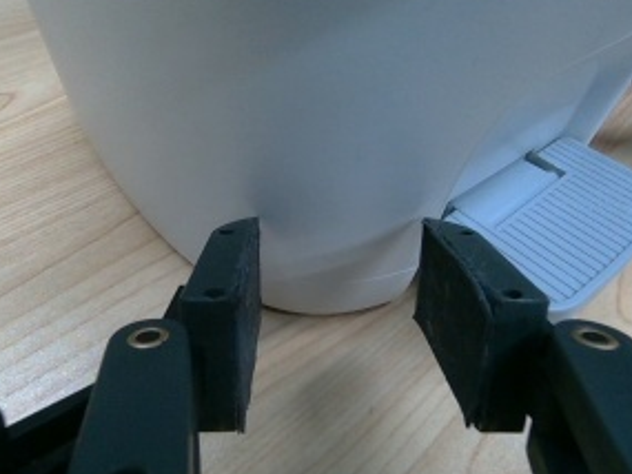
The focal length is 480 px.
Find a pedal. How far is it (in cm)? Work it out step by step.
Position in the image: (575, 222)
Edges: (510, 165), (621, 264)
Span in pixels = √((621 - 510)² + (264 - 165)²) = 149 px
Real span ≈ 5.1 cm
Depth = focal length × real span / span in pixels = 480 × 5.1 / 149 = 16.4 cm
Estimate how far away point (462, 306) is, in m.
0.084
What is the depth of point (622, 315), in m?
0.202
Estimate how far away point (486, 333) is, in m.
0.075
